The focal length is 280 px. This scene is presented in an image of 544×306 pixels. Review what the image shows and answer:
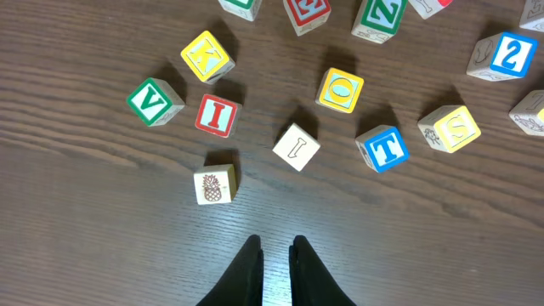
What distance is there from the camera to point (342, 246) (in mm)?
279

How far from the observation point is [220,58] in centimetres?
22.4

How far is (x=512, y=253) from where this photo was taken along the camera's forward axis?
0.898 feet

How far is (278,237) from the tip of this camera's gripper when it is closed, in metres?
0.191

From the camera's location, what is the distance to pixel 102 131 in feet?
0.878

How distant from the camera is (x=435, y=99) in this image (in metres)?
0.252

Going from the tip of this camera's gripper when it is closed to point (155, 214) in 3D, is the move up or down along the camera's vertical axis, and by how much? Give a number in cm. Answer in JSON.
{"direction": "down", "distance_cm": 2.8}

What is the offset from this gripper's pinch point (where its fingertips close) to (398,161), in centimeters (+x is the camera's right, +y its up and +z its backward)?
(10.6, 2.7, -13.7)

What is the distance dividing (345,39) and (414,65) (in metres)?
0.067

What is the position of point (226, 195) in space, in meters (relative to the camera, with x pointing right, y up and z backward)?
(-0.041, -0.037, -0.242)

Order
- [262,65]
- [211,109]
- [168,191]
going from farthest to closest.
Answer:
[168,191], [262,65], [211,109]

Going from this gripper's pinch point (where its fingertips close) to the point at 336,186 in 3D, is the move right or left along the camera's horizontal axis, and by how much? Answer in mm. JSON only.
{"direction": "right", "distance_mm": 61}

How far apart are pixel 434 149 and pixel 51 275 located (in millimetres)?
416

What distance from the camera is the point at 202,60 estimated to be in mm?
224

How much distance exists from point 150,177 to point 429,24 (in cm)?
29.7

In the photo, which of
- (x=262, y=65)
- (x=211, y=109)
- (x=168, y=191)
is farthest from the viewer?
(x=168, y=191)

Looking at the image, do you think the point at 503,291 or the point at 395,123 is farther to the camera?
the point at 503,291

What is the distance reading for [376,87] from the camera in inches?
9.94

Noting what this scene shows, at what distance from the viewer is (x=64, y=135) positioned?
0.885ft

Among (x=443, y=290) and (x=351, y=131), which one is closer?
(x=351, y=131)

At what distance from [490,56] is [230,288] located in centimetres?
26.5

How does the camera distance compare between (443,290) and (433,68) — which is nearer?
(433,68)

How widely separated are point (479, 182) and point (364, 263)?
0.450 feet

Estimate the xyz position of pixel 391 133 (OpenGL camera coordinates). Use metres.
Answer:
(0.097, 0.017, -0.228)

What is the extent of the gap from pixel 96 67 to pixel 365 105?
255mm

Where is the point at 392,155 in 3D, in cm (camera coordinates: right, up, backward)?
(9.9, -0.2, -23.2)

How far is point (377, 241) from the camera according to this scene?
27.7 centimetres
